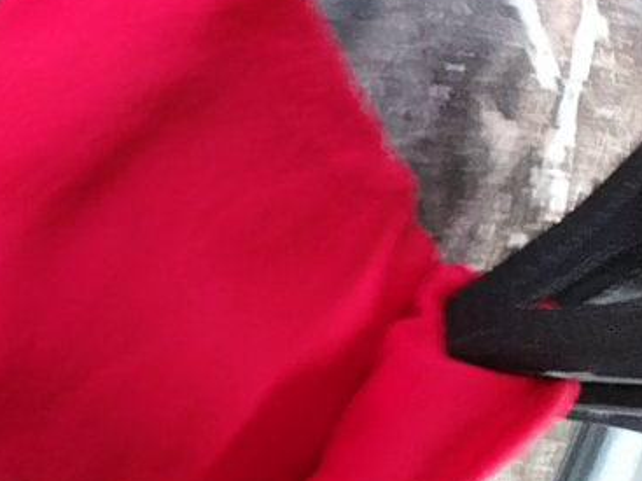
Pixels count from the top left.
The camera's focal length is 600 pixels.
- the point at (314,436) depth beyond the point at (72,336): 2.6 cm.
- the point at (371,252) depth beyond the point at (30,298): 4.0 cm.
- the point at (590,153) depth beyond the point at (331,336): 9.3 cm.
